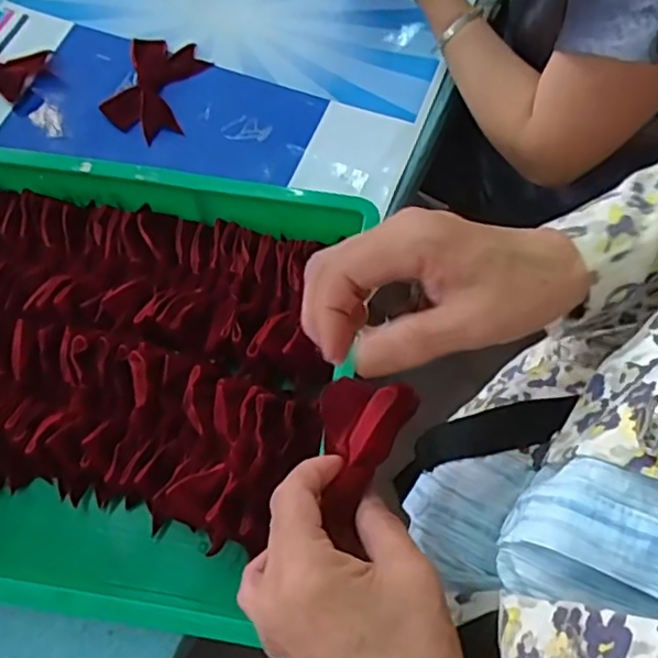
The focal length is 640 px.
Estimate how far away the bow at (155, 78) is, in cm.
71.6
